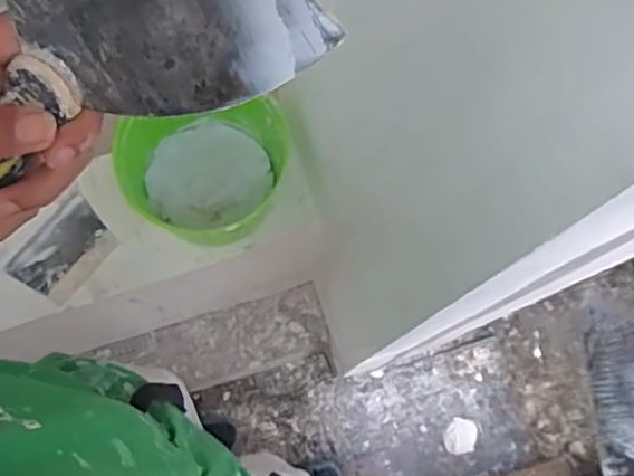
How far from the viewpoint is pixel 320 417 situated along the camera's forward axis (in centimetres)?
146.3

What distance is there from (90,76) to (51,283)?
27.99 inches

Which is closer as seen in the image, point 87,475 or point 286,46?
point 286,46

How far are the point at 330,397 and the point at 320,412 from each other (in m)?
0.040

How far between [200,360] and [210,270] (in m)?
0.382

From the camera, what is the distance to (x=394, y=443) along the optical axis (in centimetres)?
145.6

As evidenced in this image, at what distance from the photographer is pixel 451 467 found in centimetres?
146.0

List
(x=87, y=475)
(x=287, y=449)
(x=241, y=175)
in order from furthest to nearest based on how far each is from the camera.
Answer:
(x=287, y=449)
(x=241, y=175)
(x=87, y=475)

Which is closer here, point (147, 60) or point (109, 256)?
point (147, 60)

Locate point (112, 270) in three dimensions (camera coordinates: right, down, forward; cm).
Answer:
(-28.3, 4.6, 92.9)

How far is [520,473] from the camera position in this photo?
1421mm

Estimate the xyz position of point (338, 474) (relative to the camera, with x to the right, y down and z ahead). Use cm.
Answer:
(4.5, 49.7, 144.3)

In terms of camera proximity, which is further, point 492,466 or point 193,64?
point 492,466

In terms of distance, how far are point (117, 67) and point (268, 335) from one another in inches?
42.26

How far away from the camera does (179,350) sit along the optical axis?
4.245ft

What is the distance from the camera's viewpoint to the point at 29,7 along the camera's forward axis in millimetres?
268

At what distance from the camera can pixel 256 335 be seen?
4.307ft

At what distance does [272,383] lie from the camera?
146.2 cm

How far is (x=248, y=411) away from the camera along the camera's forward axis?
57.29 inches

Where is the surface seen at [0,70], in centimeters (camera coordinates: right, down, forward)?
(-13.3, -7.0, 28.1)

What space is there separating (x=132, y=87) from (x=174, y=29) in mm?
32

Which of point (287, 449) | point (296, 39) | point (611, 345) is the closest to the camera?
point (611, 345)

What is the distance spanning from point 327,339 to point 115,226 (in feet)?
1.774
